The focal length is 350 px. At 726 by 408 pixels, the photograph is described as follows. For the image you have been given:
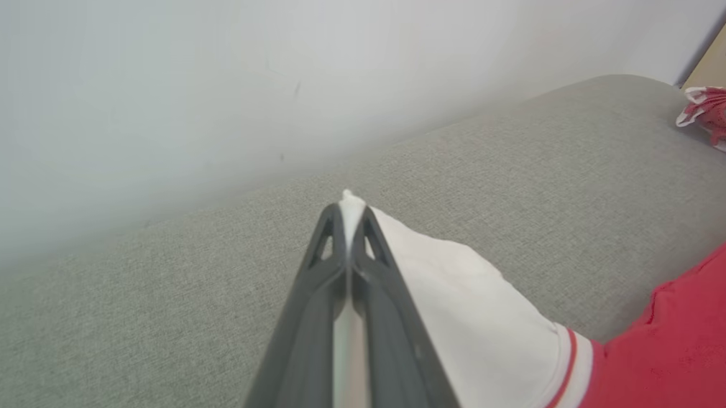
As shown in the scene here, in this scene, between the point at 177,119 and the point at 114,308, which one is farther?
the point at 177,119

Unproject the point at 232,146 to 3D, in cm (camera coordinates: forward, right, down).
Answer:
(38.6, -14.9, -6.5)

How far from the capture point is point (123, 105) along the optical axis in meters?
0.30

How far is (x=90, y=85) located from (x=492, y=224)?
0.36m

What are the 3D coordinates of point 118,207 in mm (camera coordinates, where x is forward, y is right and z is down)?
(360, -268, 5)

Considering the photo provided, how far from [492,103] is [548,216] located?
338 millimetres

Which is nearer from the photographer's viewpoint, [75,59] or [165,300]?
[165,300]

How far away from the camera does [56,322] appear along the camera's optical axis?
189 mm

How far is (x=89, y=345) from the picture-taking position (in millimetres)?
181

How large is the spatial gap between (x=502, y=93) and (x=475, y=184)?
12.84 inches

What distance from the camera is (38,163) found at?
290mm

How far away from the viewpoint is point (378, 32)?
388mm

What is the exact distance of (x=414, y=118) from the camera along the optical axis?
0.51 m

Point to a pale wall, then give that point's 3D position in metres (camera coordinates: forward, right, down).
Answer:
(160, 75), at (0.298, -0.186, -0.118)

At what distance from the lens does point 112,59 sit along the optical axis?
0.883 ft

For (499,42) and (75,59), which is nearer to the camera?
(75,59)

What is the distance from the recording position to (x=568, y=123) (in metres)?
0.40

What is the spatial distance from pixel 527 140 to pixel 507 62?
220mm
